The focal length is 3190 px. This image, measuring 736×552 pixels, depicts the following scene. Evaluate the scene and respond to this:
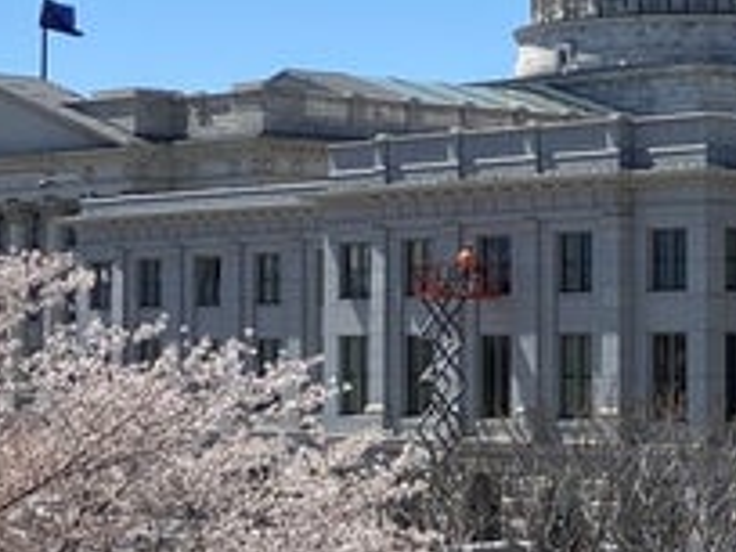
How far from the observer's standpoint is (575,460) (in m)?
60.0

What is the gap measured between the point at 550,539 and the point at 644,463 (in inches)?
116

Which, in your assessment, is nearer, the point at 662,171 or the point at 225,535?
the point at 225,535

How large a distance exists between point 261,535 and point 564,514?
11.4 metres

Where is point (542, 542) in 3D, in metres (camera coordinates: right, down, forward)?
(2.69, 4.12, 49.18)

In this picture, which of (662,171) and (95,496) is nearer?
(95,496)

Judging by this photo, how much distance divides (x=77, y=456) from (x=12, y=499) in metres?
1.27

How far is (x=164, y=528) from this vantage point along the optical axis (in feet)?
140

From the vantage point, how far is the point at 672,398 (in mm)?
76510

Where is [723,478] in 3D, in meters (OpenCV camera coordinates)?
(6.56, 3.75, 58.77)

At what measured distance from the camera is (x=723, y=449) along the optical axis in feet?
203

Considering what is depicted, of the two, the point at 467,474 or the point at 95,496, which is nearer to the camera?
the point at 95,496

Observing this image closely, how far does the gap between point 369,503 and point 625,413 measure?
2568 cm

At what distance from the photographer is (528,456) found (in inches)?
2626

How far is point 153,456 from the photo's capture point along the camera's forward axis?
41968 mm

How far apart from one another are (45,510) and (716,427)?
36115 mm

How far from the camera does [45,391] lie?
141ft

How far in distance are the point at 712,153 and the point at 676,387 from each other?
5.92m

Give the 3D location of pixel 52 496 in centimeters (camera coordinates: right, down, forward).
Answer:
(-388, 272, 4015)

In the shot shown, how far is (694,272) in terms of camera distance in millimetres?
78844

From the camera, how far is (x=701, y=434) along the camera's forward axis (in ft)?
222
